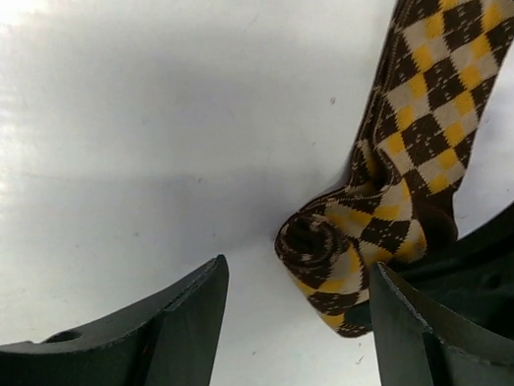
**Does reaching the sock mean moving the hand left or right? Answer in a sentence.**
To reach the sock, the hand has to go right.

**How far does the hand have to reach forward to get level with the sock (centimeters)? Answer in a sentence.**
Only counting the approach direction, the sock is forward of the fingertip plane by 13.0 centimetres.

